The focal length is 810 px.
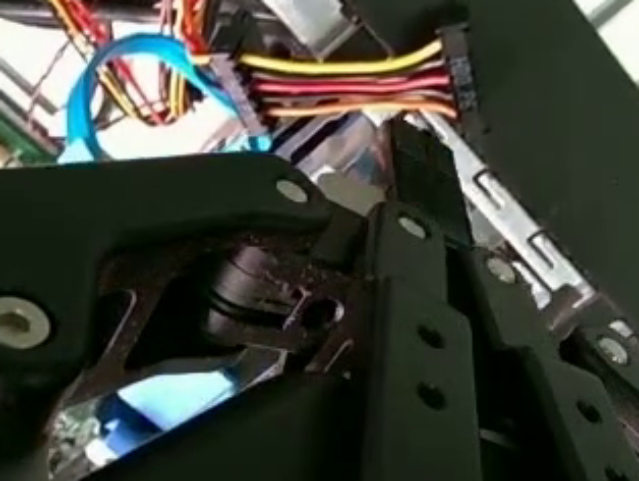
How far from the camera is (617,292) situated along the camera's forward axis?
19.6 centimetres

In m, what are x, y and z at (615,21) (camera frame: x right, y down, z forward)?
(0.128, -0.094, 0.340)

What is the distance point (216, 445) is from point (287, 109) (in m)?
0.110

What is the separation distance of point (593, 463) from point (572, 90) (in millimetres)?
107

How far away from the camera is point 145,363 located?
104 millimetres

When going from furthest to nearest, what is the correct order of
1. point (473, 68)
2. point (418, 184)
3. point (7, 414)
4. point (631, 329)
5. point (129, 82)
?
point (129, 82) → point (631, 329) → point (473, 68) → point (418, 184) → point (7, 414)

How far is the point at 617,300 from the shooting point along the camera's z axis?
197mm

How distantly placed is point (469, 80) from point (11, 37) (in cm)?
23.6

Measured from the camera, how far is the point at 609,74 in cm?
17.0

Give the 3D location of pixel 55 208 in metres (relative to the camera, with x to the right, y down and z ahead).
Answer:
(-0.029, -0.003, 0.089)

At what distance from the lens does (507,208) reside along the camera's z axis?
0.190 m

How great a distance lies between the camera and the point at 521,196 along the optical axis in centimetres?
18.3

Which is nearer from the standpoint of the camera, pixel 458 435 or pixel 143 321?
pixel 458 435

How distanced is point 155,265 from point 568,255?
0.405 feet

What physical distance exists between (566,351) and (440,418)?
4.9cm

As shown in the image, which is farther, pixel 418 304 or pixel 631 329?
pixel 631 329

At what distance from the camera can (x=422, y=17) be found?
0.164 m

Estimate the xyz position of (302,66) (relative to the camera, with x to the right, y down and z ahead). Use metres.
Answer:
(-0.003, -0.036, 0.165)

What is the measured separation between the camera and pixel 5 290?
7.6cm

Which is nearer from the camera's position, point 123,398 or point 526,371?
point 526,371

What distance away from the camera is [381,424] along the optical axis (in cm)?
7.6

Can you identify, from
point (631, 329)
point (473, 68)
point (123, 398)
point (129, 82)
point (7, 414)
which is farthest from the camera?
point (129, 82)
